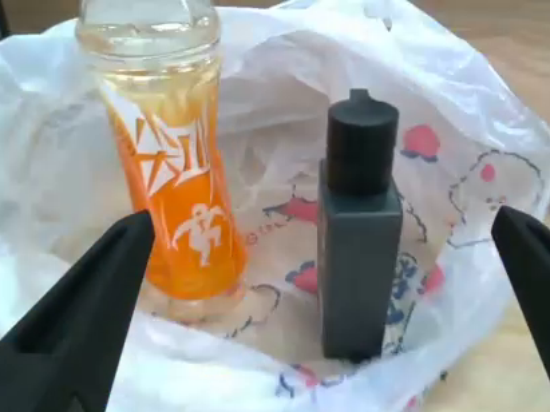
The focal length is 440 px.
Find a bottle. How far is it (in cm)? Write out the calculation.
Location: (359, 226)
Endpoints: (319, 224), (402, 227)
Size in the image = √((402 - 319)² + (227 - 224)²) = 83 px
True size ≈ 3.9 cm
Depth = focal length × true size / size in the image = 440 × 3.9 / 83 = 20.7 cm
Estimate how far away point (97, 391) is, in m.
0.087
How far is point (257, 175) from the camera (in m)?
0.405
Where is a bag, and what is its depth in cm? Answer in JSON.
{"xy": [229, 389], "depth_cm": 22.4}
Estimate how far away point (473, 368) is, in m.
0.256
